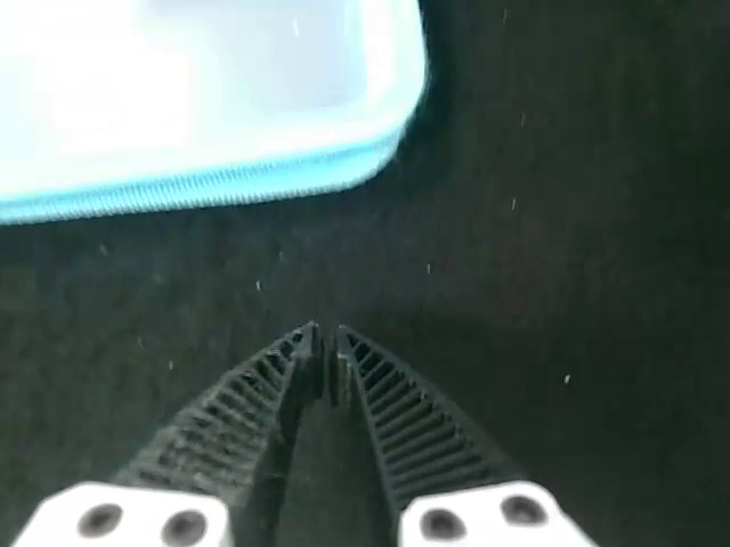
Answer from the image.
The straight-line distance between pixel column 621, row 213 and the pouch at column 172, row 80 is thirteen centimetres.
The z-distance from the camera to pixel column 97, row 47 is sixteen centimetres.
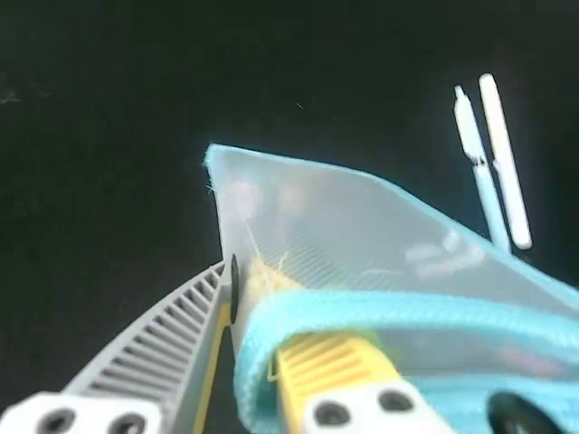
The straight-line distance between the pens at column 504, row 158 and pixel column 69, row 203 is thirty-five centimetres.
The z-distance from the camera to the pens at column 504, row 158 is thirty-five centimetres.
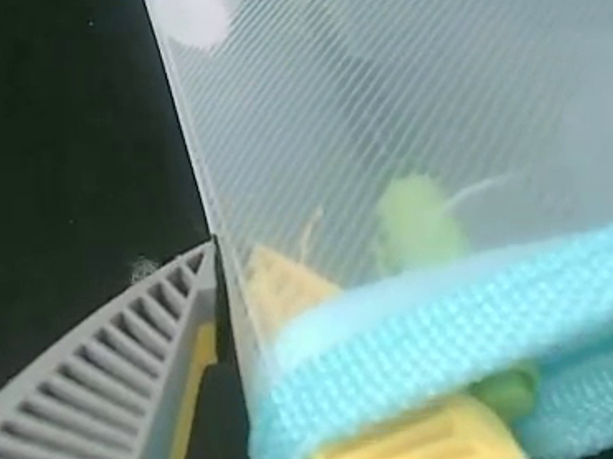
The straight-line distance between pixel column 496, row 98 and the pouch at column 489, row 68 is one centimetre.
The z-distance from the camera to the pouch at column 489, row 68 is nineteen centimetres.
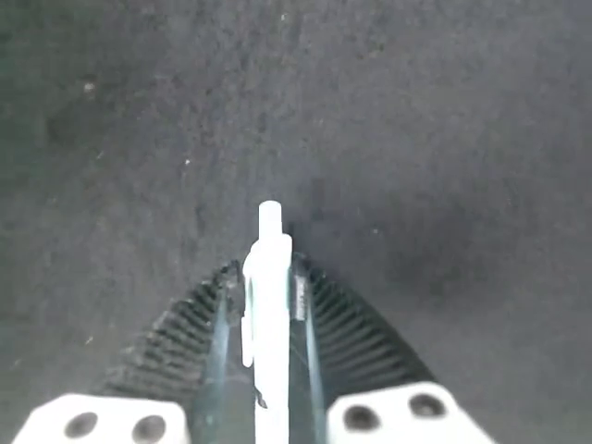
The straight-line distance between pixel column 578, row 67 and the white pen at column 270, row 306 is ten centimetres.
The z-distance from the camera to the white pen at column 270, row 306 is thirteen centimetres.
